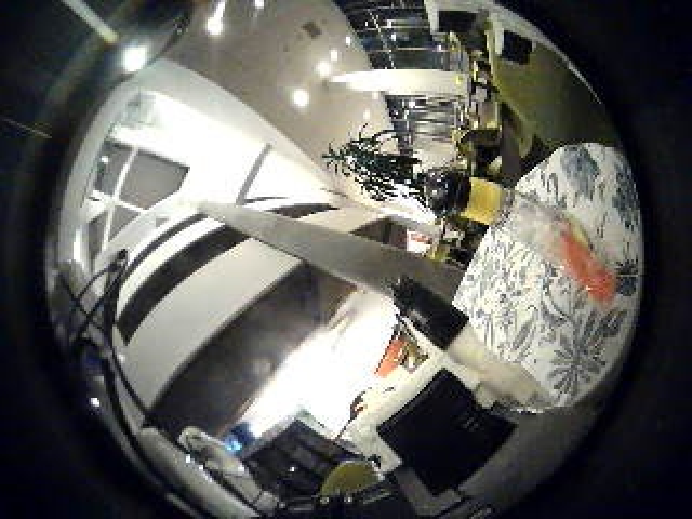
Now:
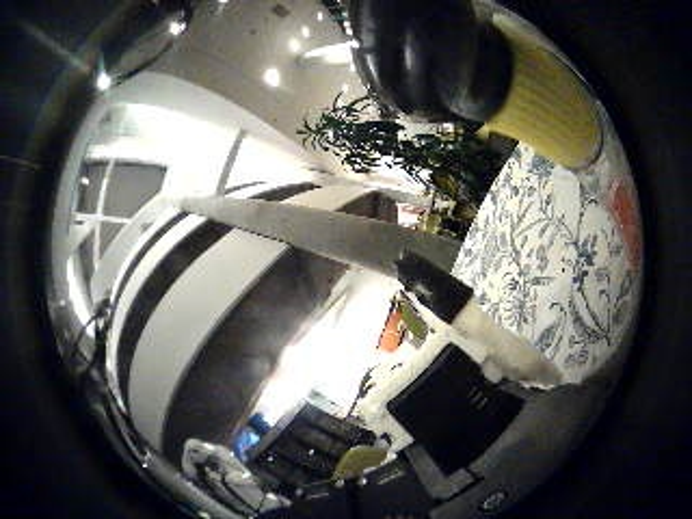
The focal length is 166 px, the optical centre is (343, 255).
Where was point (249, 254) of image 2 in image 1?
[262, 264]
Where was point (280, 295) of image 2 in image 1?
[286, 307]
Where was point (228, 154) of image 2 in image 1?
[251, 167]
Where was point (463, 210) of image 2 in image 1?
[471, 241]
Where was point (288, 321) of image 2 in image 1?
[292, 332]
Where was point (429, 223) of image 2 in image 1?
[437, 252]
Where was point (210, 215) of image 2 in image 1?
[228, 221]
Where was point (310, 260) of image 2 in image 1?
[320, 278]
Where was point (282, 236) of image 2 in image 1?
[295, 251]
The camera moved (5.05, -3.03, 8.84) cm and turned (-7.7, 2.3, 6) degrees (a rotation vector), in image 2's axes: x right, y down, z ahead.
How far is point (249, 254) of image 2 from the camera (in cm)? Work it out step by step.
Same point in image 1: (262, 264)
Lens distortion: too large to triangulate
Estimated depth ≈ 209.9 cm
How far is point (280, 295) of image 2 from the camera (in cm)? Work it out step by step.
Same point in image 1: (286, 307)
Lens distortion: small
Without the rotation = (286, 307) rotated by (7.7, -2.3, -6) degrees = (285, 290)
Disparity in x = 285 − 280 = 5 px, too small to triangulate
Estimated depth ≈ 221.0 cm
